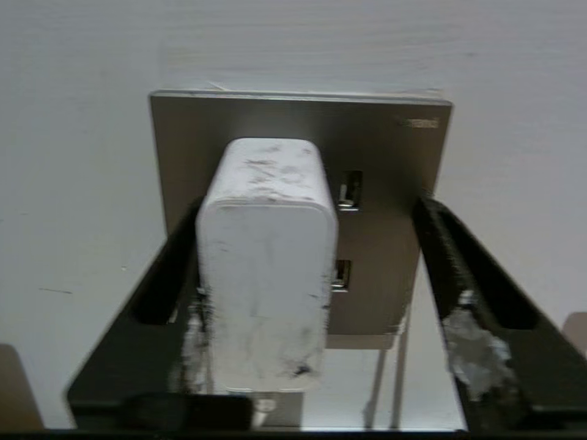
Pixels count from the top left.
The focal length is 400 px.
[request] Of the wall socket at (383, 146) and the adapter at (266, 263), which is a longer way from the camera? Answer in JSON.
[reply] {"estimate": "wall socket"}
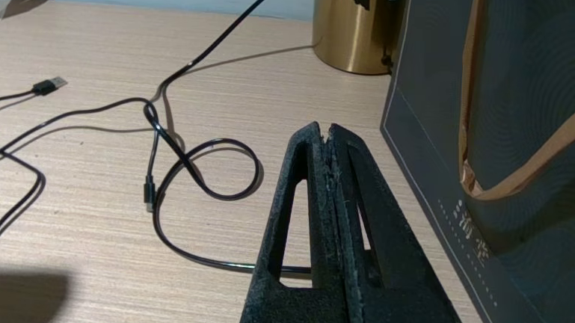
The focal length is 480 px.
[request] Of the surface at (282, 101) and the surface at (470, 226), which is a longer way from the camera? Answer in JSON.
[reply] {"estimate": "surface at (282, 101)"}
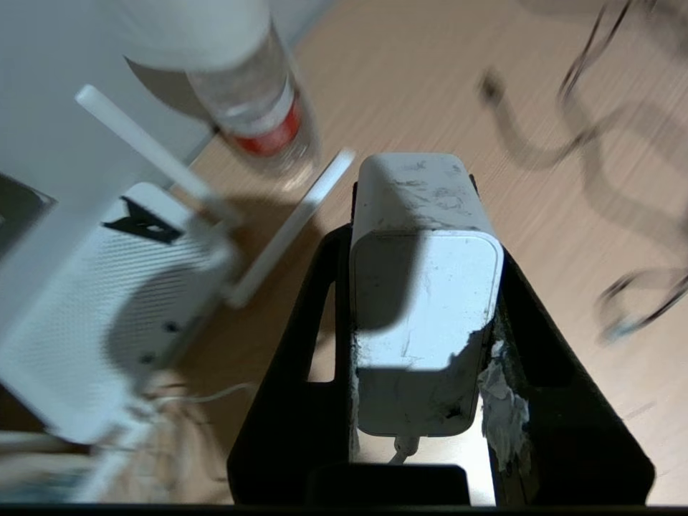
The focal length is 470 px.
[request] Of the adapter at (424, 287) and the surface at (583, 269), which is a longer way from the camera? Answer in JSON.
[reply] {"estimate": "surface at (583, 269)"}
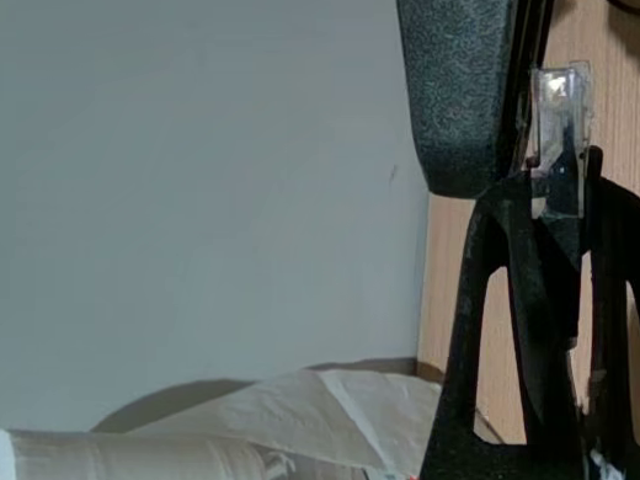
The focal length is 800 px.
[request] Of the surface at (6, 193) and the surface at (245, 287), which is a longer way from the camera? Answer in JSON.
[reply] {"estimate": "surface at (245, 287)"}
